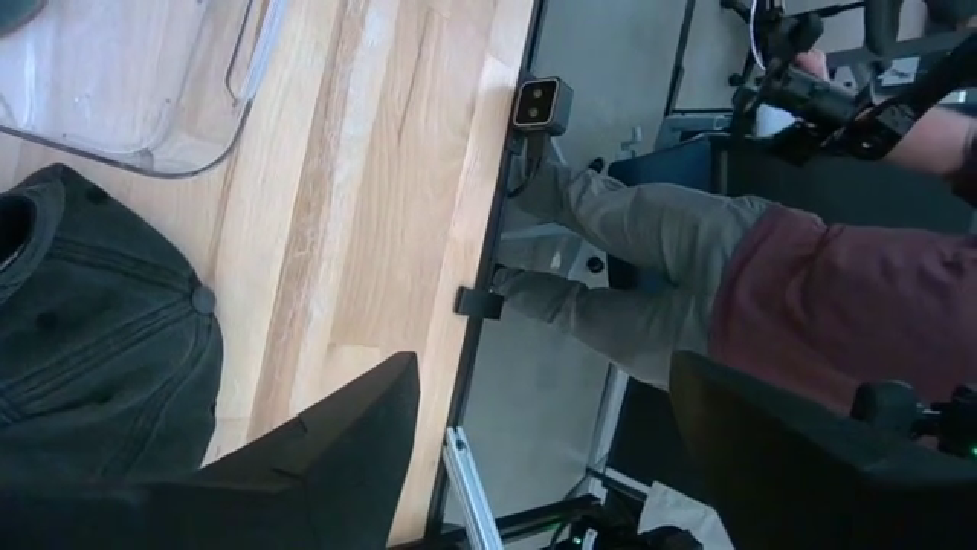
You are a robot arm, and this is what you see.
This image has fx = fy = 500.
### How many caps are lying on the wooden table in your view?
One

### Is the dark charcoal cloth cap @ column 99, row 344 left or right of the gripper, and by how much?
left 8.9 inches

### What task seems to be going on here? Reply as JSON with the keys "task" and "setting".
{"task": "a person operating robot arms to handle items on a table", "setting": "wooden tabletop workspace"}

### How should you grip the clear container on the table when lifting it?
Firmly by the rim, keeping it level

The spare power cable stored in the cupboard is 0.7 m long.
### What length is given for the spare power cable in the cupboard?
0.7 m

